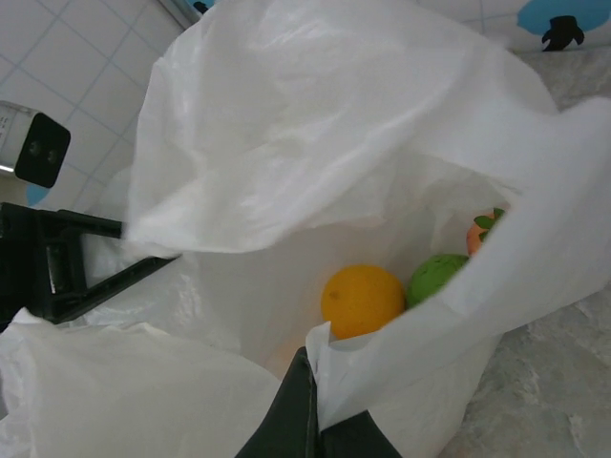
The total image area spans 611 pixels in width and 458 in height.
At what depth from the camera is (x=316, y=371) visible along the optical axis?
0.077m

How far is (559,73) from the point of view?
408mm

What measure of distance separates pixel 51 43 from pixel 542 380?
720 mm

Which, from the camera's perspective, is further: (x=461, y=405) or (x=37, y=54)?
(x=37, y=54)

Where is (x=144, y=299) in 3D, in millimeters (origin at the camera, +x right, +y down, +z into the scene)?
(-103, 44, 234)

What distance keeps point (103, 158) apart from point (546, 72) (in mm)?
641

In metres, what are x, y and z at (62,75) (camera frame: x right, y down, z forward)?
(-0.366, -0.228, 0.548)

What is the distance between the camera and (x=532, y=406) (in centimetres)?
29.2

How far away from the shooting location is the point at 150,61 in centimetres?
63.9

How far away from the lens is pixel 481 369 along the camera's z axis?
12.36 inches

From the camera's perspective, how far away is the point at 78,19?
0.551m

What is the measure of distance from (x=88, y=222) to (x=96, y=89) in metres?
0.470

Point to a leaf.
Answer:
[482,235]

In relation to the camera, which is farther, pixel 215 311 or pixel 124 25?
pixel 124 25

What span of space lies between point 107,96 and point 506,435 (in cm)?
68.5

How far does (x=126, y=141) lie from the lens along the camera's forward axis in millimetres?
635

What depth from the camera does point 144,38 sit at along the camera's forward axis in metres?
0.626

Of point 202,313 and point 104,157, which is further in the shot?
point 104,157

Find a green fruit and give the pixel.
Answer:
(434, 277)
